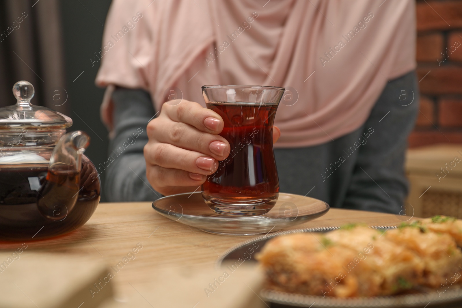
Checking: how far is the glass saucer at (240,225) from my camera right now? 0.469 m
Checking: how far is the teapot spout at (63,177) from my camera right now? 0.449 m
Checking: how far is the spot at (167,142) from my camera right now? 0.556 m
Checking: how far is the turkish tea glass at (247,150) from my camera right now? 0.503 m
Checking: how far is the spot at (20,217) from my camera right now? 0.446 m
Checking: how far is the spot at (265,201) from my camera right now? 0.495 m
